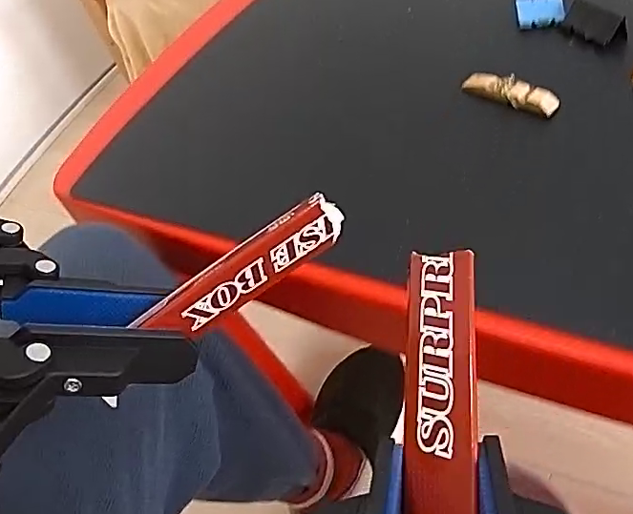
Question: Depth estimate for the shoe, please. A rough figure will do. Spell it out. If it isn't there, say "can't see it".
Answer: Sixty-eight centimetres

